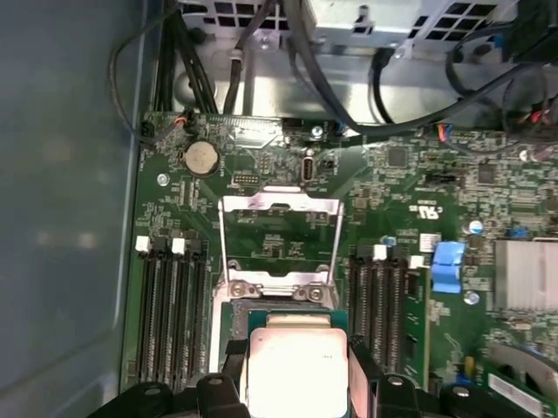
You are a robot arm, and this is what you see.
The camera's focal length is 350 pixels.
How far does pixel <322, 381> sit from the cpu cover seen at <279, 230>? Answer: I'd say 9.5 cm.
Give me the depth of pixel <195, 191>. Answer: Maybe 21.5 cm.
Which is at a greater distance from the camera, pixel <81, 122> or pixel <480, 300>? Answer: I'd go with pixel <480, 300>.
